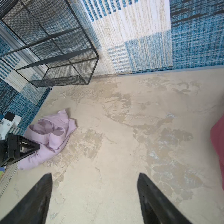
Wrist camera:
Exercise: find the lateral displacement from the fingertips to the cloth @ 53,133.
My estimate is 13.6 cm to the left.

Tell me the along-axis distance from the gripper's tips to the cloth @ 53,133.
Around 28.9 cm to go.

